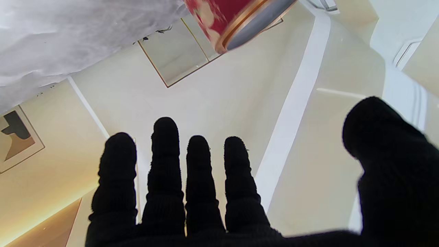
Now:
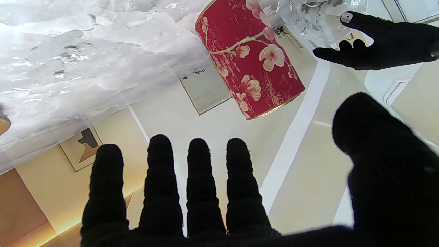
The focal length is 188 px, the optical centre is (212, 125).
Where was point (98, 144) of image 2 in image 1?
[32, 134]
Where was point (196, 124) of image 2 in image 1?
[165, 100]
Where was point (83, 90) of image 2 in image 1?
out of view
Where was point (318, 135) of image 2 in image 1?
[323, 106]
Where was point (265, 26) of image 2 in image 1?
out of view
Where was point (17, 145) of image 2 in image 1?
out of view
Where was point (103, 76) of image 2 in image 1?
out of view
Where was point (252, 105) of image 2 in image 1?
[217, 7]
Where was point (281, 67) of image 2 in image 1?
out of view
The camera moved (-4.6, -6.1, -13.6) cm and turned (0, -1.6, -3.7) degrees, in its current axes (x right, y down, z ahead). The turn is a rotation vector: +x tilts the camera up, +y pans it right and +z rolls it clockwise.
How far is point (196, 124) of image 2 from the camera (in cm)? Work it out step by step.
In image 1: (165, 100)
Lens distortion: small
Corrected for the turn = (165, 100) rotated by (0, 1.6, 3.7) degrees = (172, 97)
Disparity in y = 97 - 124 = -27 px
Pixels from centre = 97 - 125 = -28 px
Depth = (focal length * move down - pixels from centre * move ahead) / disparity = (188 * (-6.1) - (-28) * (-13.6)) / (-27) = (-1146.8 - 380.8) / (-27) = -1527.6 / (-27) = 56.6 cm
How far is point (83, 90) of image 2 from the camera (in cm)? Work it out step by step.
In image 1: out of view, so can't triangulate
Depth by eye: about 27.4 cm
